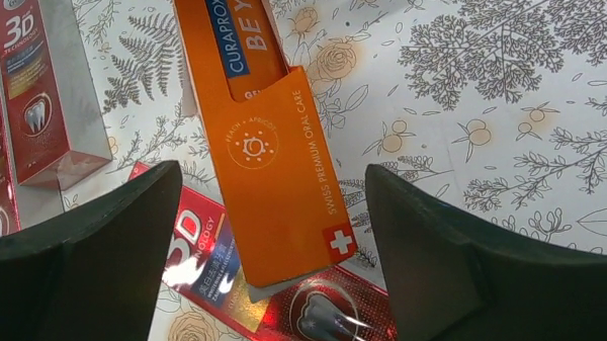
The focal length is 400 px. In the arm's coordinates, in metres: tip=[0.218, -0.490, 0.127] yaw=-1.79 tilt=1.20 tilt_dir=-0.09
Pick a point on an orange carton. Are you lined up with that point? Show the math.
Orange carton: pixel (288, 217)
Going straight down, the gripper lands at: (271, 173)
Gap right in the image ≈ 0.013 m
Gap up in the image ≈ -0.019 m
Image right, in the arm's axes = (cos(yaw), sin(yaw)) = (cos(-1.79), sin(-1.79)) = (-0.217, -0.976)
Image up, in the arm's axes = (-sin(yaw), cos(yaw)) = (0.976, -0.217)
Move = gap right × image right + gap up × image up = 0.013 × (-0.217, -0.976) + (-0.019) × (0.976, -0.217) = (-0.021, -0.009) m
New position = tip + move = (0.218, -0.490) + (-0.021, -0.009) = (0.197, -0.499) m
Length of the move = √((-0.021)² + (-0.009)²) = 0.023 m
Lined up (within 0.02 m)? 0.023 ≥ 0.02, so no
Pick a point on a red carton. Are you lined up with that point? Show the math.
Red carton: pixel (59, 141)
Going straight down, the gripper lands at: (271, 173)
Gap right in the image ≈ -0.191 m
Gap up in the image ≈ 0.045 m
Image right, in the arm's axes = (cos(yaw), sin(yaw)) = (cos(-1.79), sin(-1.79)) = (-0.217, -0.976)
Image up, in the arm's axes = (-sin(yaw), cos(yaw)) = (0.976, -0.217)
Move = gap right × image right + gap up × image up = -0.191 × (-0.217, -0.976) + 0.045 × (0.976, -0.217) = (0.085, 0.177) m
New position = tip + move = (0.218, -0.490) + (0.085, 0.177) = (0.303, -0.313) m
Length of the move = √(0.085² + 0.177²) = 0.196 m
Lined up (within 0.02 m)? 0.196 ≥ 0.02, so no
